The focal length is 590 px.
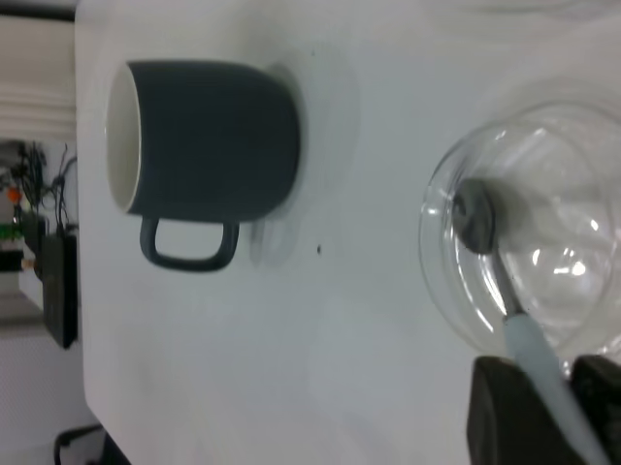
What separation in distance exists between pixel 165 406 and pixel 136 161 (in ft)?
0.958

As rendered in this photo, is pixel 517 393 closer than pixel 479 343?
Yes

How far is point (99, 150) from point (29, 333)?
2.020 metres

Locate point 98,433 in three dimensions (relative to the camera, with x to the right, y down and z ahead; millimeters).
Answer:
(-897, 851, 2582)

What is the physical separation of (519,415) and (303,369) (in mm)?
237

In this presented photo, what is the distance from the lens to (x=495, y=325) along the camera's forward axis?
21.0 centimetres

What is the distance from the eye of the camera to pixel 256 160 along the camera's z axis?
307 mm

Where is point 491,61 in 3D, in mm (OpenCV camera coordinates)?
(65, -62, 209)

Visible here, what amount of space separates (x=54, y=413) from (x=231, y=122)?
258.4cm

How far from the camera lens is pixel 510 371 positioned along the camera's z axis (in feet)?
0.375

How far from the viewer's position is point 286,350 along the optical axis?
13.53 inches

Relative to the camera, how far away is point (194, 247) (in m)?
0.471

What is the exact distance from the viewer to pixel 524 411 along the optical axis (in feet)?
0.326

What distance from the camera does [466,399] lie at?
0.735 ft

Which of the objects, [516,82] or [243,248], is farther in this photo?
[243,248]

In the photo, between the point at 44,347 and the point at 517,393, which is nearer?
the point at 517,393

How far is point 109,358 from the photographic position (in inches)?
29.05

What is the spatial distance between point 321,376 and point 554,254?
15.7cm

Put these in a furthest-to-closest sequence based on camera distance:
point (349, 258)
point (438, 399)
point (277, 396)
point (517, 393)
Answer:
1. point (277, 396)
2. point (349, 258)
3. point (438, 399)
4. point (517, 393)

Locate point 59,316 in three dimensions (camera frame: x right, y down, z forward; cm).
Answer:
(-53.9, 17.3, 130.6)

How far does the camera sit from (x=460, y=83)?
0.221 meters

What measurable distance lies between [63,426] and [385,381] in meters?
2.632

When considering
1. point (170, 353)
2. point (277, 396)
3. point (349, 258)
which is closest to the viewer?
point (349, 258)
